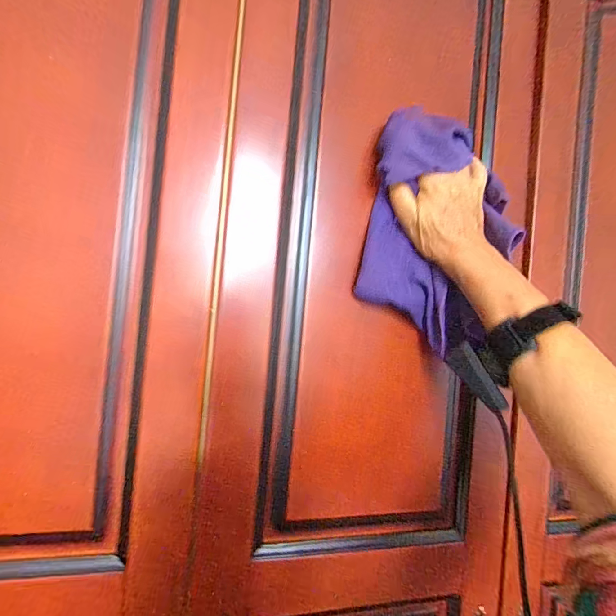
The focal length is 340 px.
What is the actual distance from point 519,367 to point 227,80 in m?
0.381

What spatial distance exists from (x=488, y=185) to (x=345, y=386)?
0.277 m

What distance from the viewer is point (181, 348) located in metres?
0.326

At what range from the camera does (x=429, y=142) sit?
344mm

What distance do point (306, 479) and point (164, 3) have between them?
49.0 centimetres

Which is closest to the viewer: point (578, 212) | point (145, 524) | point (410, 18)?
point (145, 524)

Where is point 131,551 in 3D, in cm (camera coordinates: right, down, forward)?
(-16.3, 22.5, 31.4)

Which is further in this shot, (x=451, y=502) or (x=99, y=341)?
(x=451, y=502)

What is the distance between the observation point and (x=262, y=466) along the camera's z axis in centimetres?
34.5

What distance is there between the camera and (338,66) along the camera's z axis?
1.204 ft

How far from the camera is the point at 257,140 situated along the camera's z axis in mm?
342

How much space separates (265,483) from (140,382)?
16.1cm

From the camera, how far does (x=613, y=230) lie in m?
0.595

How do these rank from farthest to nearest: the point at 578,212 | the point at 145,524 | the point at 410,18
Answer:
1. the point at 578,212
2. the point at 410,18
3. the point at 145,524

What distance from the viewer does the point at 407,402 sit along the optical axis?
39.1 cm

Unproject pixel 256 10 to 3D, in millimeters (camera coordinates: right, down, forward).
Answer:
(-51, -292, 332)

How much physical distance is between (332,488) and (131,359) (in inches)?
9.67

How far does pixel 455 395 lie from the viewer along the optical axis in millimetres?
398

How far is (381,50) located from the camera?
385 mm

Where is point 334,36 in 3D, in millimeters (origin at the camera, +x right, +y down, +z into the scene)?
(28, -294, 366)

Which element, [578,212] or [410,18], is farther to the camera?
[578,212]

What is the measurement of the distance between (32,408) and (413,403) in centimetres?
38.6
